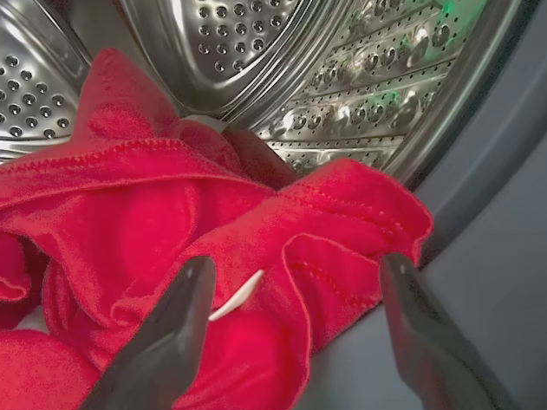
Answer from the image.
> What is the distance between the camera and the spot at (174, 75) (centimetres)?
About 37.1 cm from the camera.
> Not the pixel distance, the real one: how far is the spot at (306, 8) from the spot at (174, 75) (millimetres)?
About 124 mm, straight-line.
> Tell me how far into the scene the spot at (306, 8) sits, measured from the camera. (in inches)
Approximately 13.6 in.
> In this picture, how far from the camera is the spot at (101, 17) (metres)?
Close to 0.336 m.
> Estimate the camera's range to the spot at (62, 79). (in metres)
That's 0.352 m.
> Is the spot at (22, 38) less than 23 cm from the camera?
no
